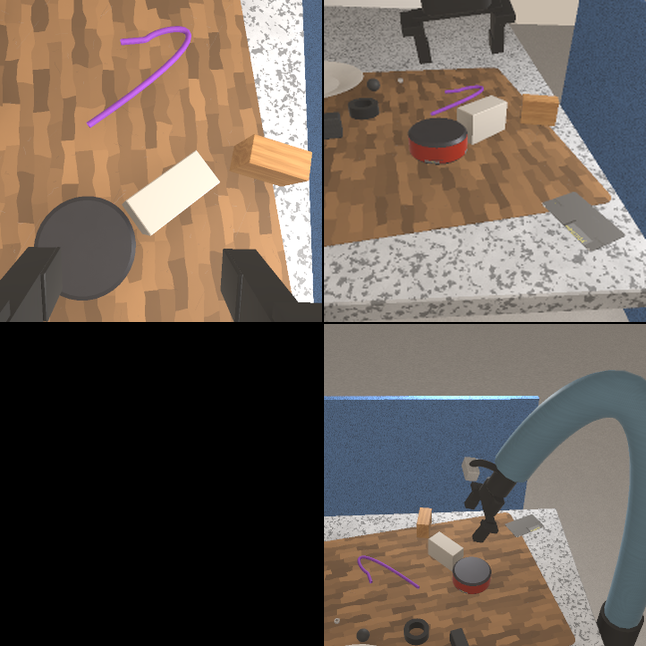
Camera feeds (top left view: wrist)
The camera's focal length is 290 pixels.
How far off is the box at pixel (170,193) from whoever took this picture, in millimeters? 244 mm
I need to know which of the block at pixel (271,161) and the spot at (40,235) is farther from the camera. the block at pixel (271,161)
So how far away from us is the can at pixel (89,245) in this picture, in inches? 9 in
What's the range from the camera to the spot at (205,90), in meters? 0.33 m
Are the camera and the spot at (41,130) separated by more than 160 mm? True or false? true
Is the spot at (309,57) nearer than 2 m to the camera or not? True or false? true
